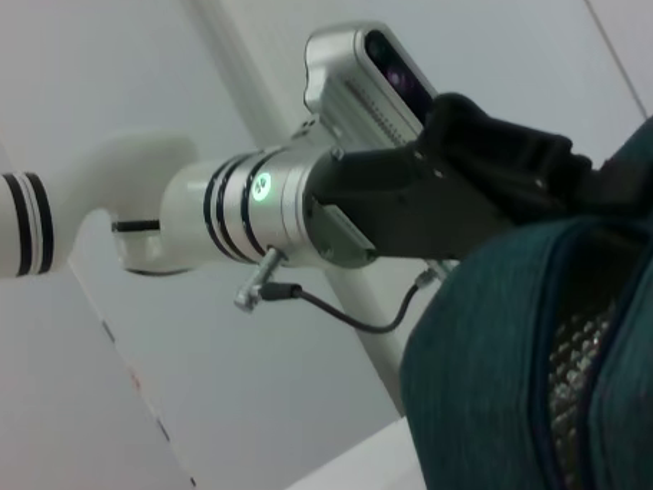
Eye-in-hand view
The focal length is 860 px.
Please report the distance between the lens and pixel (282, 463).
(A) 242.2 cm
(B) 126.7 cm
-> B
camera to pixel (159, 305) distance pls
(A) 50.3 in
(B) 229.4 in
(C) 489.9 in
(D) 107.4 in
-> A
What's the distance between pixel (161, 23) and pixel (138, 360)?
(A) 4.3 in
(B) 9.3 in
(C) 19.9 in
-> C
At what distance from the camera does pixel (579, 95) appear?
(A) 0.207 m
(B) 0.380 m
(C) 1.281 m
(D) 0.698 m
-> D
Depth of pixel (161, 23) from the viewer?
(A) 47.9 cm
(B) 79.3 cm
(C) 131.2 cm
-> C
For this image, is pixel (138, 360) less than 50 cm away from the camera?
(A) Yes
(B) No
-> B
